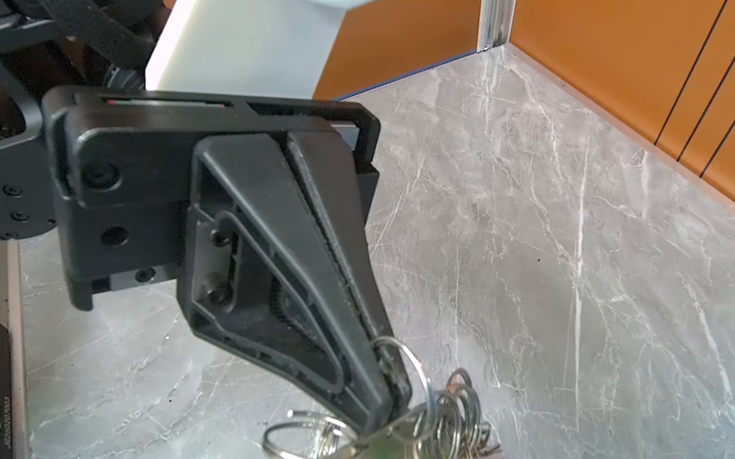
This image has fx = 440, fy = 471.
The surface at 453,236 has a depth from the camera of 47 centimeters.
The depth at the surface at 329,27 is 14 centimeters.
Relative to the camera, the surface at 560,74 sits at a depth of 69 centimeters.
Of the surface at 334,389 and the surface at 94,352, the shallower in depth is the surface at 334,389.
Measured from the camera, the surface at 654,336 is 38 centimeters away.
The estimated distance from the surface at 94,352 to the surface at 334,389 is 40 centimeters.
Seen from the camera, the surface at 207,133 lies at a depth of 12 centimeters.
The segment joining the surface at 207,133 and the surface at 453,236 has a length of 38 centimeters.
